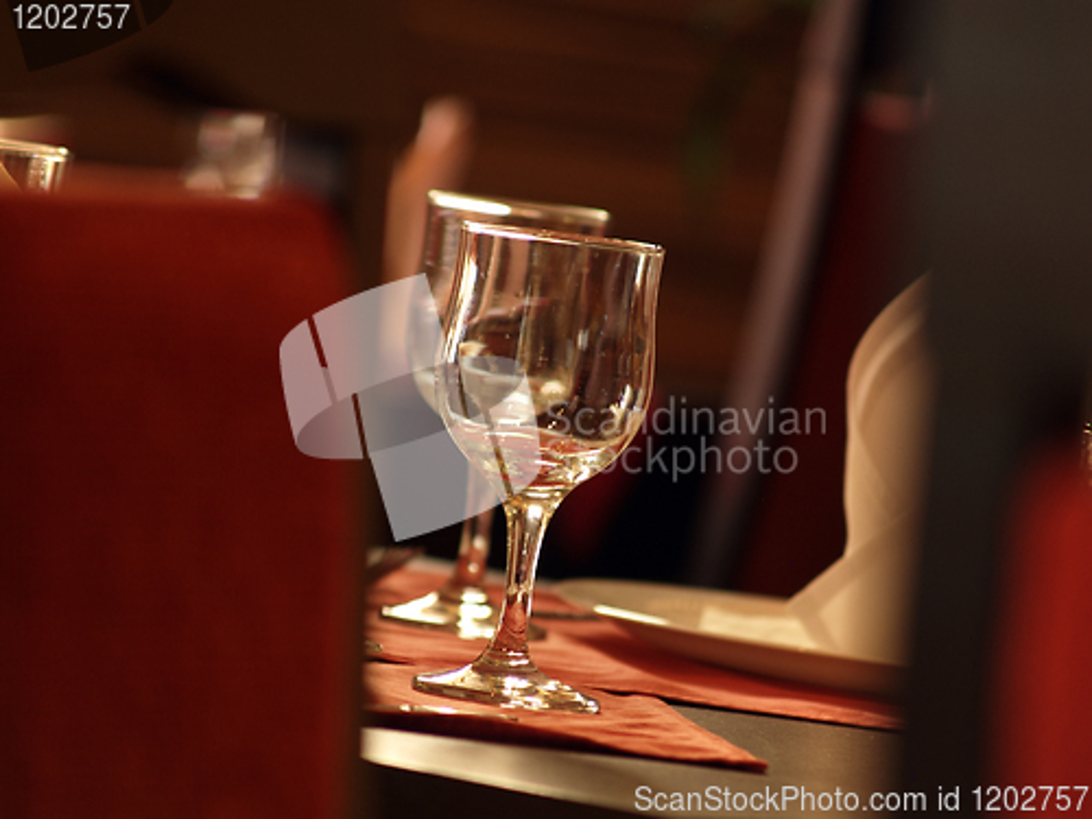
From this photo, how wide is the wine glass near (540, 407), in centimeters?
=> 6.6 cm
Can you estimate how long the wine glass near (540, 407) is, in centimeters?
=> 15.3 cm
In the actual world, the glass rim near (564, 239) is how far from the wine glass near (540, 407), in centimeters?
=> 5.5 cm
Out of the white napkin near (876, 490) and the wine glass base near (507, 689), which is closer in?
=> the wine glass base
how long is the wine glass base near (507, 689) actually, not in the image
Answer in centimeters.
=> 5.9 cm
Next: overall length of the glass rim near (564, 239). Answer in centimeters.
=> 6.5 cm
